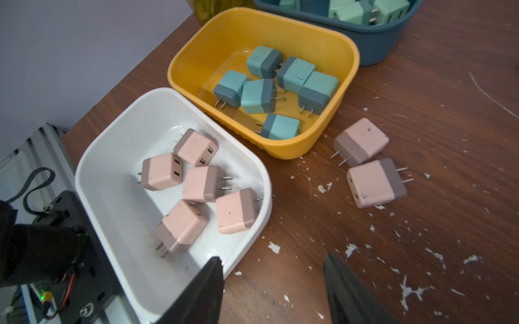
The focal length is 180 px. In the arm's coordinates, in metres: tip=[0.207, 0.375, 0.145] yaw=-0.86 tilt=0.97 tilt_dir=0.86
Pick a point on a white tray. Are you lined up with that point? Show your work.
White tray: at (168, 91)
Going straight down, the gripper lands at: (291, 267)
Gap right in the image ~ -0.154 m
Gap up in the image ~ 0.203 m
Image right, in the arm's axes = (cos(yaw), sin(yaw)) = (cos(-0.86), sin(-0.86)) = (0.652, -0.758)
Image up, in the arm's axes = (-sin(yaw), cos(yaw)) = (0.758, 0.652)
Move = gap right * image right + gap up * image up = -0.154 * (0.652, -0.758) + 0.203 * (0.758, 0.652) = (0.053, 0.249) m
New position = tip + move = (0.207, 0.375) + (0.053, 0.249) = (0.260, 0.624) m
Length of the move = sqrt(0.053**2 + 0.249**2) = 0.255 m
Lined up (within 0.02 m)? 0.255 >= 0.02, so no
